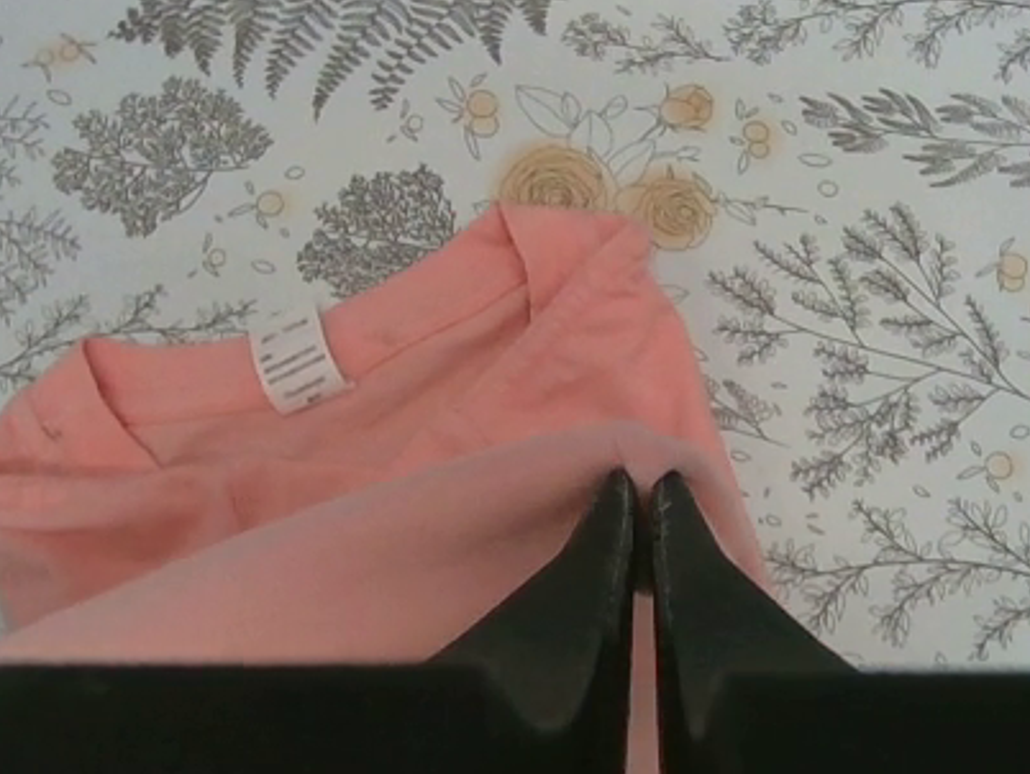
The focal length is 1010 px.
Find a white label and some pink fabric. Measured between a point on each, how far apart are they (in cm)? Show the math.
White label: at (298, 367), depth ~ 33.3 cm
Pink fabric: at (167, 521), depth ~ 31.1 cm
Difference in the image plane ~ 5.8 cm
Depth difference = 33.3 - 31.1 = 2.2 cm
Total distance = sqrt(difference in the image plane**2 + depth difference**2) = sqrt(5.8**2 + 2.2**2) = 6.2 cm
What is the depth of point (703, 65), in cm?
35.9
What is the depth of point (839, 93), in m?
0.358
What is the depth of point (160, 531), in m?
0.311
